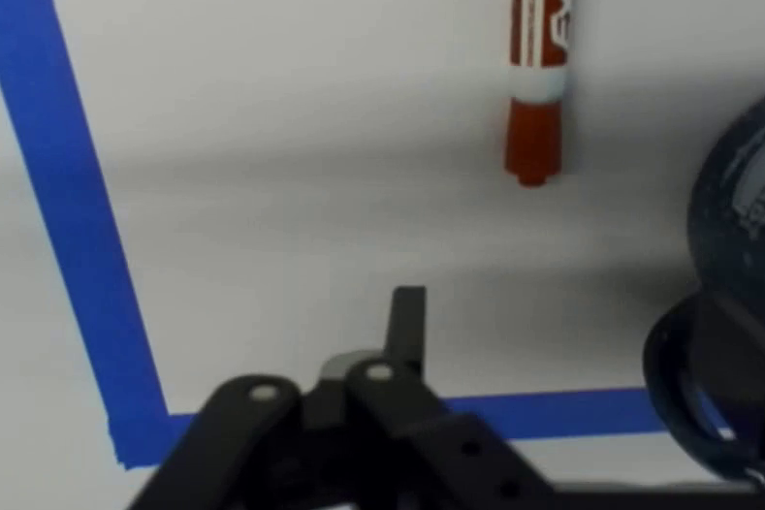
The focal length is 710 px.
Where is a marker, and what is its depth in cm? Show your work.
Location: (541, 150)
Edges: (511, 39), (570, 41)
Size in the image = √((570 − 511)² + (41 − 39)²) = 59 px
Real size ≈ 1.7 cm
Depth = focal length × real size / size in the image = 710 × 1.7 / 59 = 20.5 cm
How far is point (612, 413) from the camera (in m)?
0.290
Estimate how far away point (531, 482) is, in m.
0.089
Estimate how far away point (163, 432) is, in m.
0.288
